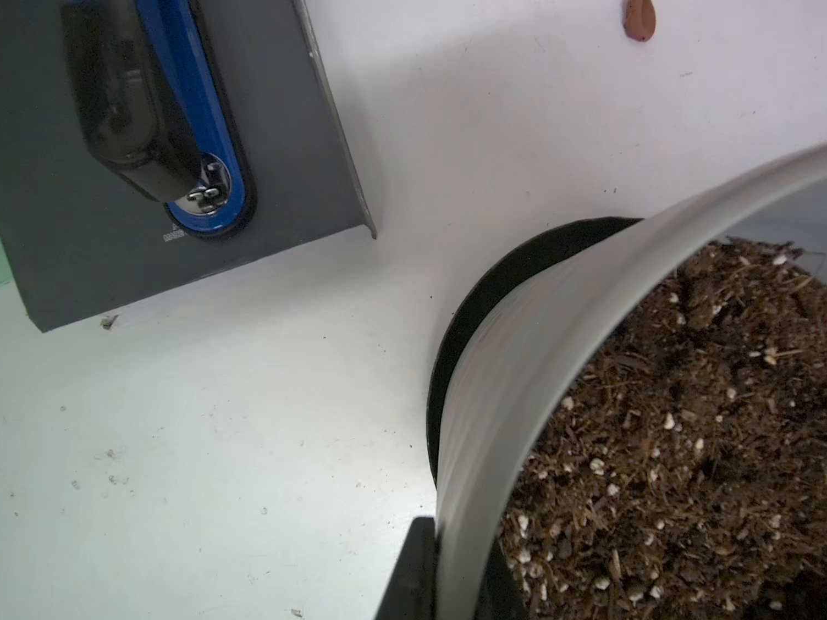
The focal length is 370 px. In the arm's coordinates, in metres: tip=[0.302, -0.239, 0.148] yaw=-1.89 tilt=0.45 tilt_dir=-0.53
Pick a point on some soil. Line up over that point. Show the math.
Soil: pixel (707, 514)
Where the gripper would land: (431, 404)
Offset right in the image: about 0.101 m
Offset up in the image: about -0.019 m
Image right, in the arm's axes = (cos(yaw), sin(yaw)) = (cos(-1.89), sin(-1.89)) = (-0.314, -0.949)
Image up, in the arm's axes = (-sin(yaw), cos(yaw)) = (0.949, -0.314)
Move = offset right * image right + offset up * image up = 0.101 * (-0.314, -0.949) + (-0.019) * (0.949, -0.314) = (-0.050, -0.090) m
Goal = tip + move = (0.302, -0.239) + (-0.050, -0.090) = (0.252, -0.329) m
Length of the move = sqrt((-0.050)^2 + (-0.090)^2) = 0.103 m
Lined up before the move (within 0.02 m)? 0.103 >= 0.02, so no
